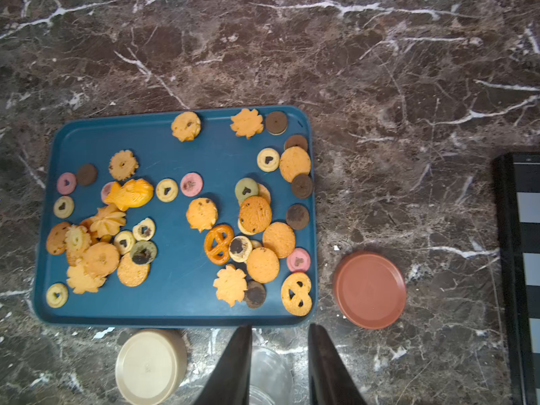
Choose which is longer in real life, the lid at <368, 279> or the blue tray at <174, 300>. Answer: the blue tray
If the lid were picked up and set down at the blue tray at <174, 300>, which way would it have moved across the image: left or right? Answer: left
